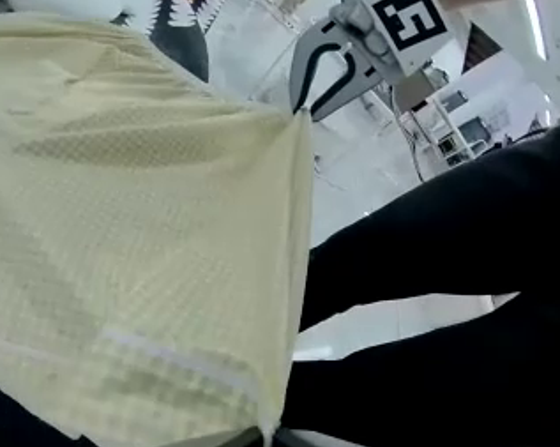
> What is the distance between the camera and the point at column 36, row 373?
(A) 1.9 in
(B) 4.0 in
(B) 4.0 in
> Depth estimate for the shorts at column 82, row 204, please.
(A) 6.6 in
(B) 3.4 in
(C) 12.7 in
(A) 6.6 in
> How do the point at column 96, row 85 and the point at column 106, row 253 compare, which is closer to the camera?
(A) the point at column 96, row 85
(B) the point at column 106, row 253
(B) the point at column 106, row 253
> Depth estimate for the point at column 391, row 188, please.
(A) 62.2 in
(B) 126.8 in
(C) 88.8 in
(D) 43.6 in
(C) 88.8 in
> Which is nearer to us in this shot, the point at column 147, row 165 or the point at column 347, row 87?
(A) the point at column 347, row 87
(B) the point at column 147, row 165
(B) the point at column 147, row 165
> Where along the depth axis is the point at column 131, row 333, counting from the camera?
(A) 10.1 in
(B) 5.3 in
(B) 5.3 in
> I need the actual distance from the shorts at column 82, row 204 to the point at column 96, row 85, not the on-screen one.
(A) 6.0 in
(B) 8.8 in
(A) 6.0 in
